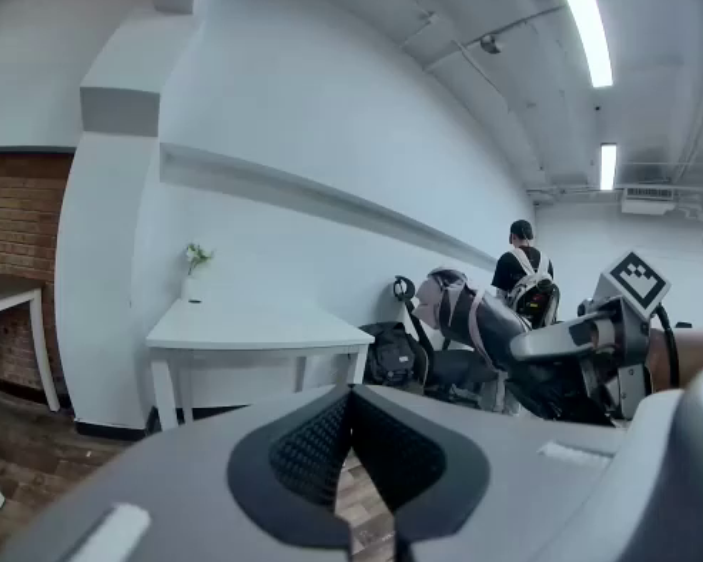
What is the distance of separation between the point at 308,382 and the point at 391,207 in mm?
1313

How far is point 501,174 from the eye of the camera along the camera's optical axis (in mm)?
2533

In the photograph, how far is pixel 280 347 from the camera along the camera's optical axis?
0.660 m

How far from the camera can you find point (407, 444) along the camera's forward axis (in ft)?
0.218

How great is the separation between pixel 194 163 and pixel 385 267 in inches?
56.14

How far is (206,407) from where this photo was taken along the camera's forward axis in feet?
3.424

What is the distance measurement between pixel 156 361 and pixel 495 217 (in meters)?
3.317

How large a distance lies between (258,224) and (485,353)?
119.4 cm

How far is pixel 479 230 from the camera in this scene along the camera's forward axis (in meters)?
2.214

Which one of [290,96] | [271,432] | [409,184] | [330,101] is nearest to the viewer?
[271,432]

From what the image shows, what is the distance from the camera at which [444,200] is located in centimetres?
176.9

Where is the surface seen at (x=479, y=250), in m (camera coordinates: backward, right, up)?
(-2.251, 1.471, 0.348)

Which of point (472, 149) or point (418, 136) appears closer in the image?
point (418, 136)

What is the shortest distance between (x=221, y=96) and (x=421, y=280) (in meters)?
1.953

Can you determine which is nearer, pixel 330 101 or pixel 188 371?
pixel 188 371

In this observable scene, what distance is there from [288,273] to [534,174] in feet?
13.763

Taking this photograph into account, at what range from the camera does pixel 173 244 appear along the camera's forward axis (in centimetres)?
88.6

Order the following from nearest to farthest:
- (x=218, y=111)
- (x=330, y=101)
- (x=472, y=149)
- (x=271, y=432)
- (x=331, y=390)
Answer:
(x=271, y=432), (x=331, y=390), (x=218, y=111), (x=330, y=101), (x=472, y=149)

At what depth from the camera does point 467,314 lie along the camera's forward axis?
0.212 metres

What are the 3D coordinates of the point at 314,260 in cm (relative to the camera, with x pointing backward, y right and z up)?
(-133.0, -23.3, 13.0)

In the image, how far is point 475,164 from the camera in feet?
6.834

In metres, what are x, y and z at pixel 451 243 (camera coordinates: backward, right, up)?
(-2.097, 1.032, 0.389)

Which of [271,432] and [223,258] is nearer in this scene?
[271,432]
